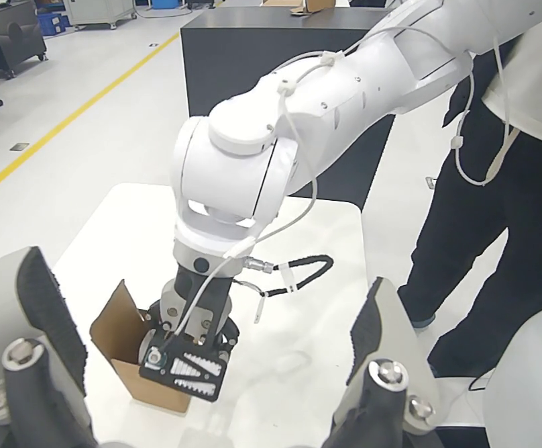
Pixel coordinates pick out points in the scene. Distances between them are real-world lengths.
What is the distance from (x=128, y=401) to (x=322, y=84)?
452 millimetres

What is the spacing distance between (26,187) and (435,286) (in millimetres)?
2235

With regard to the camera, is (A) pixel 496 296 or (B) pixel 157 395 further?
(A) pixel 496 296

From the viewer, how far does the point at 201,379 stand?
23.6 centimetres

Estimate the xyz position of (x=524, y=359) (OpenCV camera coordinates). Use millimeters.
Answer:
(270, 143, 363)

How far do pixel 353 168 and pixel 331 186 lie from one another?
4.36 inches

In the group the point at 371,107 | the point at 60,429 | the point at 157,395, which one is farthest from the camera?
the point at 157,395

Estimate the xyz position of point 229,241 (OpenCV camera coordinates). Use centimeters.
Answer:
(-3.6, 1.5, 28.7)

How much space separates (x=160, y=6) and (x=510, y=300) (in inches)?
277.91

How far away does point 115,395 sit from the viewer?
0.40 m

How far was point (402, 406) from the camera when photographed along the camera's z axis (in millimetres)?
77

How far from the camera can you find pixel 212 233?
0.940 feet

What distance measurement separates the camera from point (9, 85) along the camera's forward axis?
10.553ft

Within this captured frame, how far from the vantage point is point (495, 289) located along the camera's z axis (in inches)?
32.96

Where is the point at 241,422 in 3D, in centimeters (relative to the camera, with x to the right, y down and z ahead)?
(-3.5, 26.3, 39.7)

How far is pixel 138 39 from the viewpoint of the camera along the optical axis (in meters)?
4.46

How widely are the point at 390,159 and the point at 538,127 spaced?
1780mm

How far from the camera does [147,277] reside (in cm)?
56.6

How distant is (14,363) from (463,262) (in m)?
1.07

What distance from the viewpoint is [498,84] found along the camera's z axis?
2.195ft

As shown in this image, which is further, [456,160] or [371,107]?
[456,160]

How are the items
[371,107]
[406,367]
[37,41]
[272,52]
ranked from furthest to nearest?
[37,41]
[272,52]
[371,107]
[406,367]

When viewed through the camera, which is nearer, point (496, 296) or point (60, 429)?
point (60, 429)
